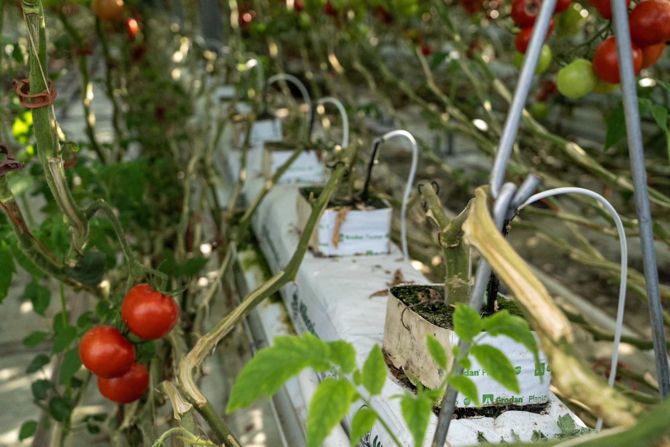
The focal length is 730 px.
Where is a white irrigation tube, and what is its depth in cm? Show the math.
Position in the image: (623, 266)
Opposite edges: (583, 189), (601, 427)
Size in pixels = sqrt((601 - 583)**2 + (427 - 189)**2) = 239 px
Real size ~ 18.8 cm
Depth = focal length * real size / size in pixels = 730 * 18.8 / 239 = 57.4 cm
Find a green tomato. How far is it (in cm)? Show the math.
Position in the image: (576, 78)
Opposite edges: (559, 91), (592, 66)
Size in pixels = sqrt((592 - 559)**2 + (91 - 66)**2) = 41 px
Real size ~ 4.6 cm
Depth = focal length * real size / size in pixels = 730 * 4.6 / 41 = 81.9 cm
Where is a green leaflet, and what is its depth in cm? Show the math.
Position in the image: (278, 367)
Opposite edges: (225, 408), (323, 341)
Size in pixels = sqrt((323 - 225)**2 + (408 - 341)**2) = 119 px
Real size ~ 7.6 cm
Depth = focal length * real size / size in pixels = 730 * 7.6 / 119 = 46.6 cm
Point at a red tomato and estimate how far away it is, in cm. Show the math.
Position in the image: (148, 312)
Opposite edges: (124, 298), (173, 327)
Size in pixels = sqrt((173 - 124)**2 + (327 - 298)**2) = 57 px
Real size ~ 5.7 cm
Depth = focal length * real size / size in pixels = 730 * 5.7 / 57 = 73.0 cm
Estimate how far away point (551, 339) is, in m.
0.45
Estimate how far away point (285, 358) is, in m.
0.47
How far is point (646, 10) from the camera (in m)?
0.72
